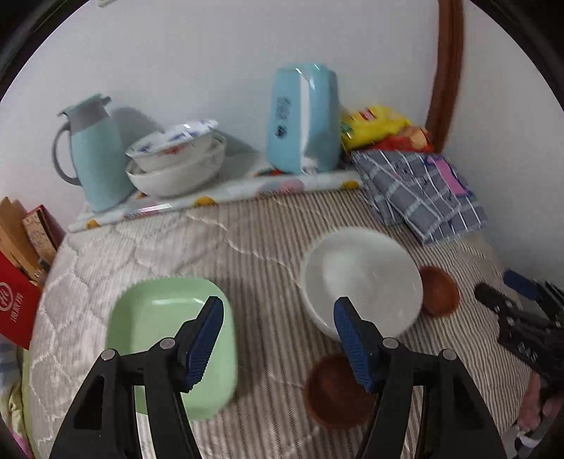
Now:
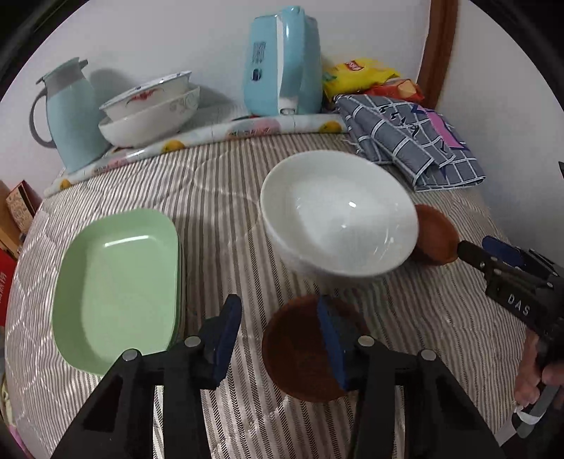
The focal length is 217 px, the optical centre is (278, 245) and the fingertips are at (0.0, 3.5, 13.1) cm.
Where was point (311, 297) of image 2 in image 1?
[339, 355]
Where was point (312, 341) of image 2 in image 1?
[343, 381]
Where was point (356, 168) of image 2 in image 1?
[376, 243]
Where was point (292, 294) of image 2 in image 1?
[323, 352]
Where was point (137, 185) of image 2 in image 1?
[171, 239]
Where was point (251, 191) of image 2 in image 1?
[283, 255]
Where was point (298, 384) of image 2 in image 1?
[328, 417]
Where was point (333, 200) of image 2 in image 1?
[357, 269]
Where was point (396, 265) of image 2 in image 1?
[405, 328]
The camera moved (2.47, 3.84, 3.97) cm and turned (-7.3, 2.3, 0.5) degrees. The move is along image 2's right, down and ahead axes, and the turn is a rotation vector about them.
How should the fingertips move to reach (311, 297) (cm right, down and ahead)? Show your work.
In image 1: (339, 355)
Lens distortion: too large to triangulate
Depth by eye ≈ 14.1 cm
Right of the camera = (x − centre x) × depth ÷ focal length = (311 − 278) × 14.1 ÷ 217 = 2.1 cm
Down from the camera = (y − centre y) × depth ÷ focal length = (297 − 245) × 14.1 ÷ 217 = 3.4 cm
From the fingertips = (right, down, depth) − fingertips = (2.1, 3.4, 14.1) − (0.0, 3.5, 13.1) = (2.1, -0.1, 1.0) cm
Between the fingers? maybe
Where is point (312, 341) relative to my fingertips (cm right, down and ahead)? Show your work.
In image 1: (343, 381)
Lens distortion: too large to triangulate
Depth by eye ≈ 13.5 cm
Right of the camera ≈ 2.3 cm
Down from the camera ≈ 6.5 cm
From the fingertips = (right, down, depth) − fingertips = (2.3, 6.5, 13.5) − (0.0, 3.5, 13.1) = (2.3, 3.0, 0.4) cm
Between the fingers? no
